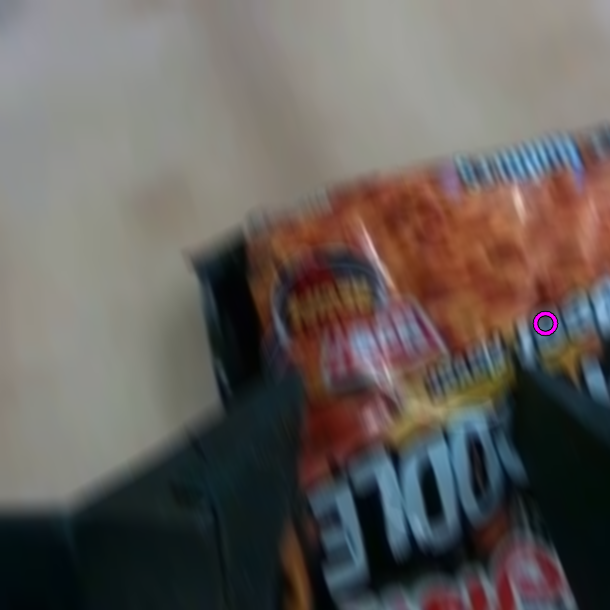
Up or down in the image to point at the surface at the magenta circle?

Up.

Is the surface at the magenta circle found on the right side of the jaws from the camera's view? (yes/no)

Yes.

